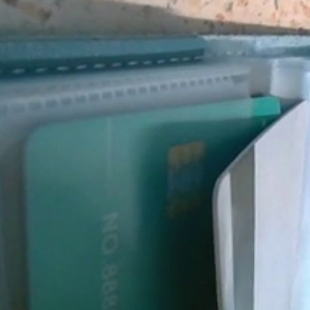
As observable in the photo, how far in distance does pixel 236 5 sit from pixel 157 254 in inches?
1.91

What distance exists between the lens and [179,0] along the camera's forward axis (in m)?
0.093

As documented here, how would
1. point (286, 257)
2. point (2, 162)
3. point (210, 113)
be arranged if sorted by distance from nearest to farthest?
point (2, 162) → point (210, 113) → point (286, 257)

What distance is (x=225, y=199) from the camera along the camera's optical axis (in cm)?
8.7

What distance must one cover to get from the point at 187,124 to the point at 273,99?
0.024m

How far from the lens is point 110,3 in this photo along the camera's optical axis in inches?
3.32

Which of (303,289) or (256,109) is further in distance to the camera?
(303,289)

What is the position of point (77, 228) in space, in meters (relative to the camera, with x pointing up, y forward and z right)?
(-0.010, 0.076, -0.010)

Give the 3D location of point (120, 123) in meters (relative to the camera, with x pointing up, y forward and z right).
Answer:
(0.004, 0.079, -0.005)

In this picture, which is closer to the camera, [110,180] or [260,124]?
[110,180]

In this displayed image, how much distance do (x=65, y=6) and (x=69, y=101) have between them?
0.015 meters

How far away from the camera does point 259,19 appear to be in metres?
0.108

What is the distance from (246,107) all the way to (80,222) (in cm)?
3.8

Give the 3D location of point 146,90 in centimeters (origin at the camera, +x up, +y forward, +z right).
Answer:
(0.9, 8.3, -0.1)

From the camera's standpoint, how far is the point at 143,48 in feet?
0.286

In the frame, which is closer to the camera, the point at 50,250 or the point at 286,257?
the point at 50,250

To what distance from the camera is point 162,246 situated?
0.088 m

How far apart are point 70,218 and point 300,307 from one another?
7.8 centimetres

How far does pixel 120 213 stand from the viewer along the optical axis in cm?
8.1

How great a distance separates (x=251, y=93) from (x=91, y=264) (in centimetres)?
4.6

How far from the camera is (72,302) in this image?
0.078 meters

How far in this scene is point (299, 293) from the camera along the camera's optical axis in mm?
128

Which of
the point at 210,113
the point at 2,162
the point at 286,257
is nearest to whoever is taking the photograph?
the point at 2,162
